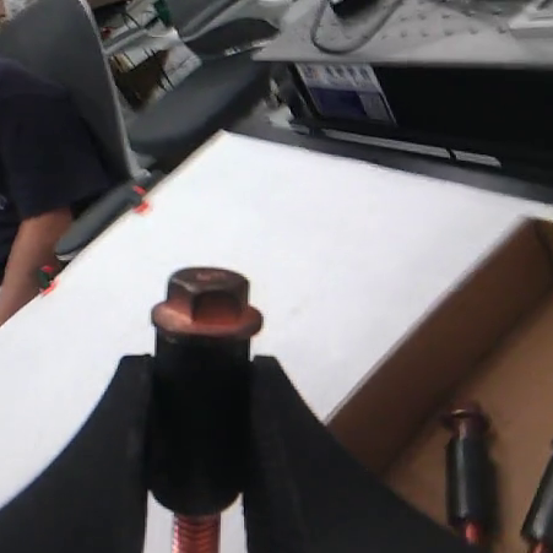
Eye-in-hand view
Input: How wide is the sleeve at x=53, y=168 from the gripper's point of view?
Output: 14.1 cm.
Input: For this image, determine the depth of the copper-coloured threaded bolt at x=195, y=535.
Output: 11.4 cm.
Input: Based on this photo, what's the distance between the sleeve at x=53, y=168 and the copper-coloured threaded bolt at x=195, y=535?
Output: 83.5 cm.
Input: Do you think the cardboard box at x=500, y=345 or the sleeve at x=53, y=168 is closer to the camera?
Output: The cardboard box.
